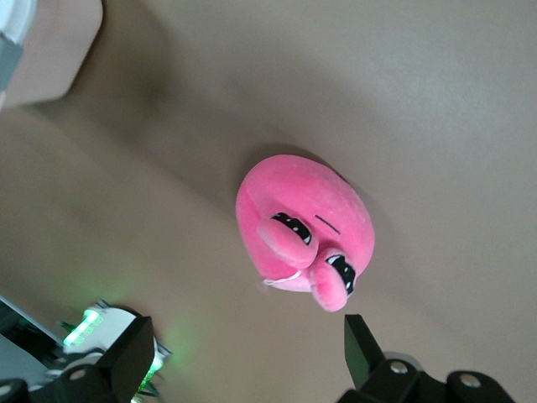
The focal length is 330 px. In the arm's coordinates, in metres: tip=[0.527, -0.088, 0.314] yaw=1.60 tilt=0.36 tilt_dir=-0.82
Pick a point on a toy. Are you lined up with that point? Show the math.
Toy: at (306, 227)
Spot straight below the gripper: (310, 193)
Offset right in the image ≈ 0.003 m
Offset up in the image ≈ -0.022 m
Image right, in the arm's axes = (cos(yaw), sin(yaw)) = (cos(1.60), sin(1.60)) = (-0.029, 1.000)
Image up, in the arm's axes = (-sin(yaw), cos(yaw)) = (-1.000, -0.029)
Move = offset right × image right + offset up × image up = 0.003 × (-0.029, 1.000) + (-0.022) × (-1.000, -0.029) = (0.022, 0.004) m
Goal = tip + move = (0.527, -0.088) + (0.022, 0.004) = (0.549, -0.084) m
Distance to move = √(0.022² + 0.004²) = 0.022 m
Lined up (within 0.02 m)? 0.022 ≥ 0.02, so no
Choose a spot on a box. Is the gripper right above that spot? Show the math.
Box: at (41, 41)
Spot straight below the gripper: (310, 193)
Offset right in the image ≈ -0.312 m
Offset up in the image ≈ 0.161 m
Image right, in the arm's axes = (cos(yaw), sin(yaw)) = (cos(1.60), sin(1.60)) = (-0.029, 1.000)
Image up, in the arm's axes = (-sin(yaw), cos(yaw)) = (-1.000, -0.029)
Move = offset right × image right + offset up × image up = -0.312 × (-0.029, 1.000) + 0.161 × (-1.000, -0.029) = (-0.152, -0.317) m
Goal = tip + move = (0.527, -0.088) + (-0.152, -0.317) = (0.375, -0.405) m
Distance to move = √((-0.152)² + (-0.317)²) = 0.352 m
Lined up (within 0.02 m)? 0.352 ≥ 0.02, so no
